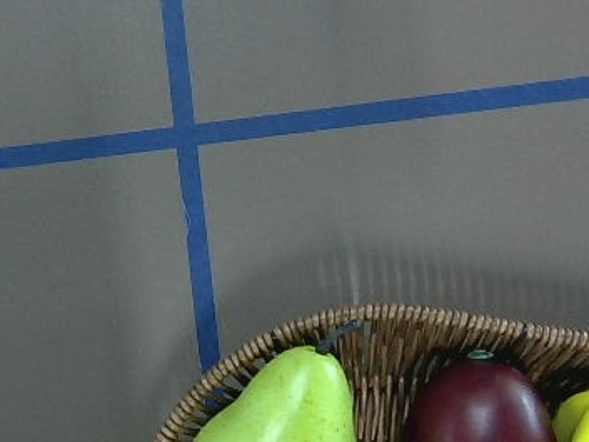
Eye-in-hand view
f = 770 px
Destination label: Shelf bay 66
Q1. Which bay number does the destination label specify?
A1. The destination label specifies bay 66.

Q2. Let me check the distance from the basket located at (382, 327) to the surface at (304, 231).
A2. About 64 mm, straight-line.

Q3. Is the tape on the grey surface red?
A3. No, the tape is blue.

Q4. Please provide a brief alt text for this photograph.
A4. Produce in a woven container beside crossed tape

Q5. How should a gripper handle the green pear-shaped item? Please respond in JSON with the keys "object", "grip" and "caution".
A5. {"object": "green pear-shaped item", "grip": "close gently around the body", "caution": "avoid pulling on the stem"}

